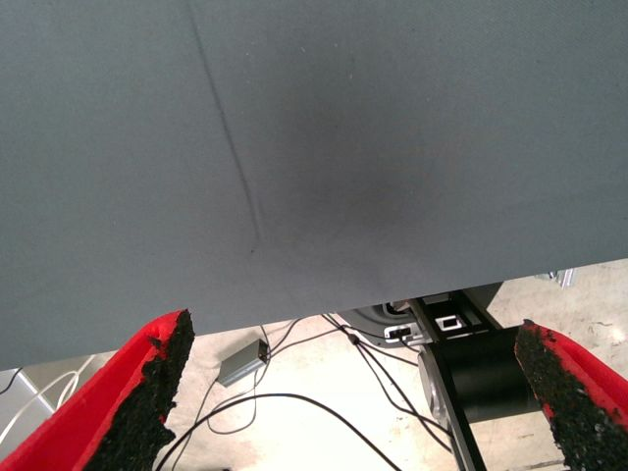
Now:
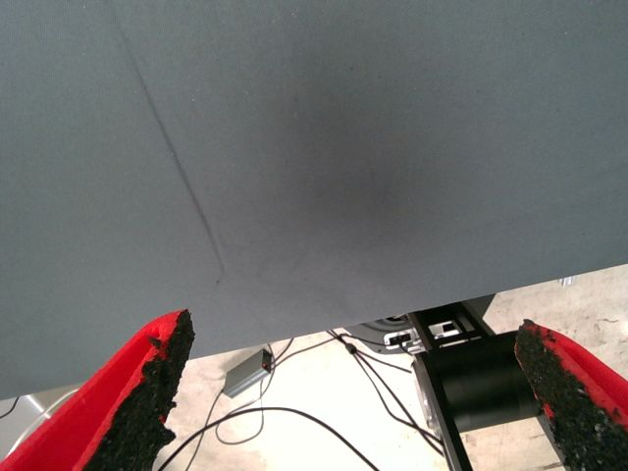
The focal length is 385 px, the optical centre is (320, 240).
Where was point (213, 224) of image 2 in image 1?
[254, 189]
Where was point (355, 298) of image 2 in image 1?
[390, 275]
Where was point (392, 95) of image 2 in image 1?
[451, 61]
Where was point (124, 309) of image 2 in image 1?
[152, 276]
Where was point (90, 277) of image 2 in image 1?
[121, 240]
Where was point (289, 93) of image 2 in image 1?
[347, 53]
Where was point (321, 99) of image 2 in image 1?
[378, 61]
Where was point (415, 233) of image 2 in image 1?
[457, 209]
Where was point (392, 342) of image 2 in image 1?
[391, 336]
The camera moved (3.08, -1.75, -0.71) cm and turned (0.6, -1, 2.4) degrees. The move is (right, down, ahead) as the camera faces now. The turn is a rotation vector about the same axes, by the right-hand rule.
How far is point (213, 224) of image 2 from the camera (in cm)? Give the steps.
Match in image 1: (254, 189)
Lens distortion: small
With the camera's turn undone = (254, 189) rotated by (-0.6, 1, -2.4) degrees = (259, 196)
Parallax in x = 259 - 213 = 46 px
Pixels from centre = 259 - 320 = -61 px
Depth = (focal length * move right - pixels from centre * move ahead) / parallax = (385 * 3.08 - (-61) * (-0.71)) / 46 = (1185.8 - 43.31) / 46 = 1142.49 / 46 = 24.8 cm
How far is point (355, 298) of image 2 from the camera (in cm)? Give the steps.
Match in image 1: (390, 275)
Lens distortion: small
With the camera's turn undone = (390, 275) rotated by (-0.6, 1, -2.4) degrees = (399, 276)
Parallax in x = 399 - 355 = 44 px
Pixels from centre = 399 - 320 = 79 px
Depth = (focal length * move right - pixels from centre * move ahead) / parallax = (385 * 3.08 - 79 * (-0.71)) / 44 = (1185.8 - (-56.09)) / 44 = 1241.89 / 44 = 28.2 cm
